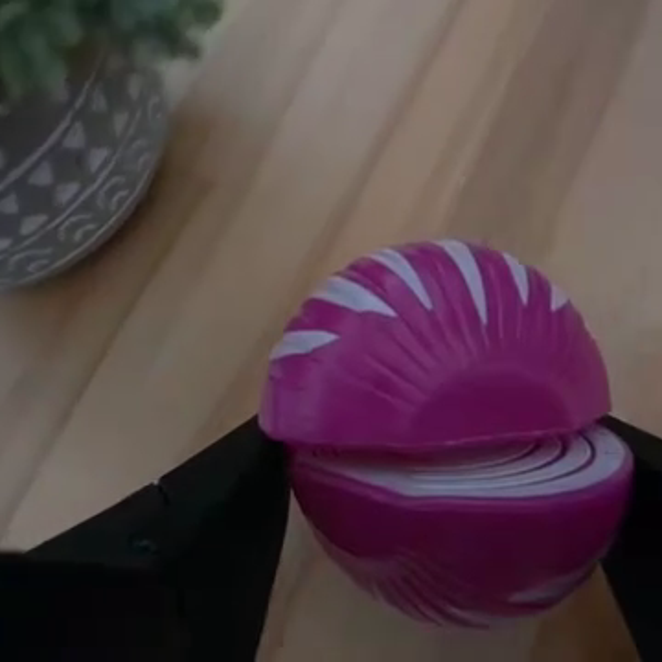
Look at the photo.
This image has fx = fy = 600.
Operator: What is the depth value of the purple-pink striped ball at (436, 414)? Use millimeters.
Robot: ~79 mm
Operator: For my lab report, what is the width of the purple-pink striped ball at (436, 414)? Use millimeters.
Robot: ~50 mm
